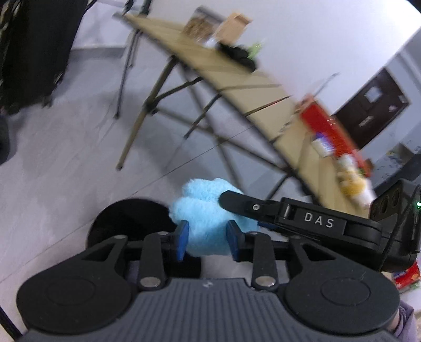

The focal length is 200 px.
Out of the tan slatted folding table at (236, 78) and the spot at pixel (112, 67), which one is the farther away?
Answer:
The spot at pixel (112, 67)
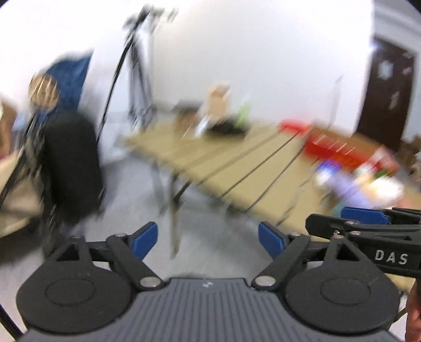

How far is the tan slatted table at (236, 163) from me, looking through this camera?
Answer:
48.6 cm
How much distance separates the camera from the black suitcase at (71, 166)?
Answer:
72.4 cm
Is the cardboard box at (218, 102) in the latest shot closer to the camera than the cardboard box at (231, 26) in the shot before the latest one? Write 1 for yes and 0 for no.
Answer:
0
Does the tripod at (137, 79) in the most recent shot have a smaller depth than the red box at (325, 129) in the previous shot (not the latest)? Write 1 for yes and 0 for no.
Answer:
0
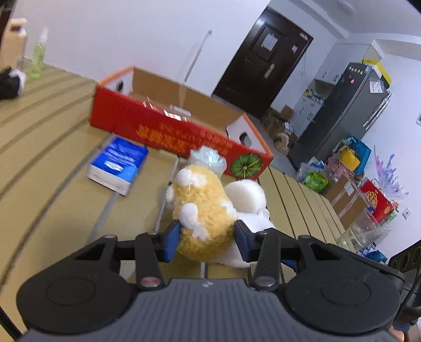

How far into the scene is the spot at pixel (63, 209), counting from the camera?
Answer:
15.8 cm
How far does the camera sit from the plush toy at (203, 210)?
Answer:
14.5 cm
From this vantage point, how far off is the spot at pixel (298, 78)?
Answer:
322.6 cm
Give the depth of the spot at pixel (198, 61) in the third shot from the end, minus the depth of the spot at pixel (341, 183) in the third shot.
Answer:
-116.6 cm
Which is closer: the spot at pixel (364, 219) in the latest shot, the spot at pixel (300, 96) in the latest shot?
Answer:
The spot at pixel (364, 219) in the latest shot
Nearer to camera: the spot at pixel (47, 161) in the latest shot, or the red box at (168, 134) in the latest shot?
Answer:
The spot at pixel (47, 161) in the latest shot
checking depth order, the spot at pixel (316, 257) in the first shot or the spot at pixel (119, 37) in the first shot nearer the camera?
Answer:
The spot at pixel (316, 257) in the first shot
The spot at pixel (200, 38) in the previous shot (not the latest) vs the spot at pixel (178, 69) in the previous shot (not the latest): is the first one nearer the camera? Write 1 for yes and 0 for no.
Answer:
1
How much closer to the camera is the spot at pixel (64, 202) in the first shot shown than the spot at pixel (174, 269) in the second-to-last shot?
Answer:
24.5 cm
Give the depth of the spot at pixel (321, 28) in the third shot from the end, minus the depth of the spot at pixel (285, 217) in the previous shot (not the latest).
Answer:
83.3 cm
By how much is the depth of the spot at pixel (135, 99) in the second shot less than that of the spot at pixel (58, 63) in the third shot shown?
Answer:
29.7 cm
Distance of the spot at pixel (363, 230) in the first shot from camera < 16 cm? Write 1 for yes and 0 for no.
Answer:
1
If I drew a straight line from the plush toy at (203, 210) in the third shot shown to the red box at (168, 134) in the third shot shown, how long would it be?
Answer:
19.2 cm
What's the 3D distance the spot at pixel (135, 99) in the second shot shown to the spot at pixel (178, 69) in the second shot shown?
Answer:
182.2 cm
